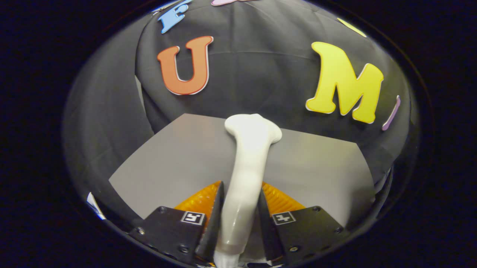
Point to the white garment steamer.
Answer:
[248, 163]

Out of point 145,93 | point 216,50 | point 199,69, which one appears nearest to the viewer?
point 216,50

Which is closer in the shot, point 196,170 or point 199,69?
point 196,170

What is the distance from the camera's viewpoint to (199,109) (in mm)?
449

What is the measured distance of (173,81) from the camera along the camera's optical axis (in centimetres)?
37.4

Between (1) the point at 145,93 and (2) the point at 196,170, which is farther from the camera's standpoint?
(1) the point at 145,93

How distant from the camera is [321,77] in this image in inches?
10.36

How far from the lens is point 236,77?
13.43 inches

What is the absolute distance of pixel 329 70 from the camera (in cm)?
23.3

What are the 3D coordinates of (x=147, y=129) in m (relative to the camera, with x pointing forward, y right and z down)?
(0.534, -0.548, -0.038)

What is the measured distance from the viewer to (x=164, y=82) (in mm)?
379

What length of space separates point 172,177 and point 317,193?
19.1 centimetres

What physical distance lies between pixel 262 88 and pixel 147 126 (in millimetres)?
645

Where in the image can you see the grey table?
(178,156)

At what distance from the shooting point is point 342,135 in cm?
38.1

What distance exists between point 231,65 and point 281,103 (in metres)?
0.214

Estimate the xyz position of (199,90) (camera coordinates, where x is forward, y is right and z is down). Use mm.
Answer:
(391, -155, -190)

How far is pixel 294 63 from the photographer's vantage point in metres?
0.272

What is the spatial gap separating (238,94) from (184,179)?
33.9 centimetres
